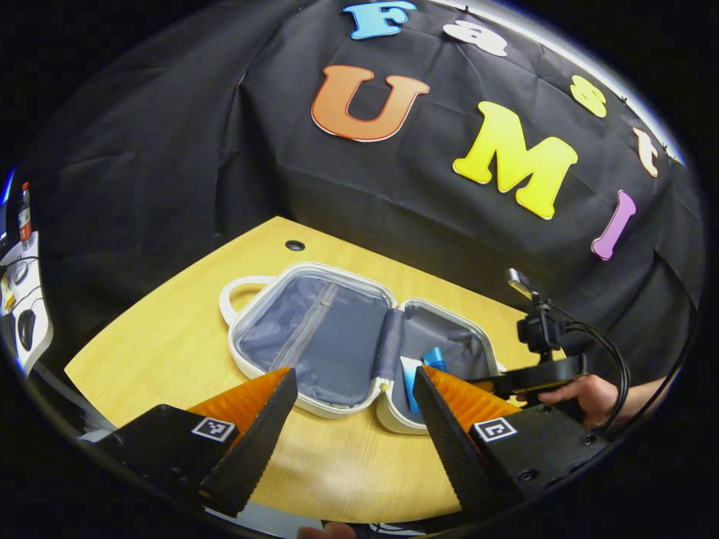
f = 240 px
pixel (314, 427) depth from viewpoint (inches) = 8.8
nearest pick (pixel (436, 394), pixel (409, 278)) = pixel (436, 394)
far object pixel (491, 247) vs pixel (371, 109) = pixel (491, 247)
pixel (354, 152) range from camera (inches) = 21.8
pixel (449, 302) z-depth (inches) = 23.4
